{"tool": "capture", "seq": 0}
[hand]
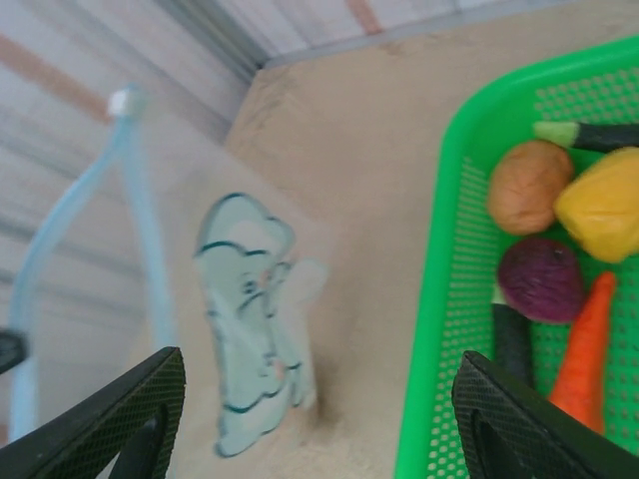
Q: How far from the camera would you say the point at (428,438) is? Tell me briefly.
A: I'd estimate 0.257 meters.
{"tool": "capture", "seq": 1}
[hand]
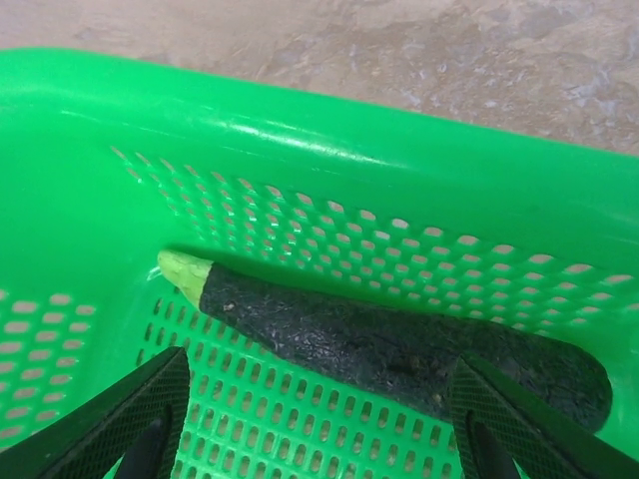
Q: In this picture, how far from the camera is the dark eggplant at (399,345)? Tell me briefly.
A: Estimated at 0.123 meters.
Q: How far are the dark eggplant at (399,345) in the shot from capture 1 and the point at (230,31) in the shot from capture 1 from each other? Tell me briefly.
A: Just about 0.169 meters.
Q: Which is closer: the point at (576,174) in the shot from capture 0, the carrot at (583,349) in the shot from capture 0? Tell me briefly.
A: The carrot at (583,349) in the shot from capture 0 is nearer.
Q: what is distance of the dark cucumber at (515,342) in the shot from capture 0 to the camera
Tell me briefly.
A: It's 0.300 meters away.
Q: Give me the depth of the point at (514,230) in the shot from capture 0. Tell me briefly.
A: Roughly 0.321 meters from the viewpoint.
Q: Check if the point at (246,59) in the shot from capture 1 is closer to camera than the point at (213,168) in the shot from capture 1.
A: no
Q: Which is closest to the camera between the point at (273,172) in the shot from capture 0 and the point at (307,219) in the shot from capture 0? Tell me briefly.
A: the point at (307,219) in the shot from capture 0
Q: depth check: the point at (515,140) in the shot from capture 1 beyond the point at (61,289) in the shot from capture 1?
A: no
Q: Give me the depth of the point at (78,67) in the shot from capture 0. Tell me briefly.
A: Approximately 0.607 meters.
